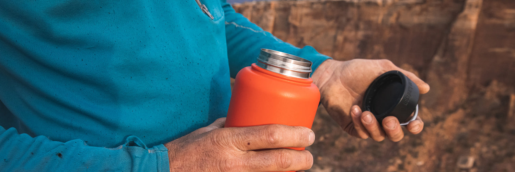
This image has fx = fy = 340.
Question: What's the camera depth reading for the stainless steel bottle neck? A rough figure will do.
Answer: 0.29 m.

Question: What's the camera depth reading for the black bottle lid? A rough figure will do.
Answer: 0.43 m.

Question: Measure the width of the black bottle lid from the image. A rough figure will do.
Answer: 0.06 m.

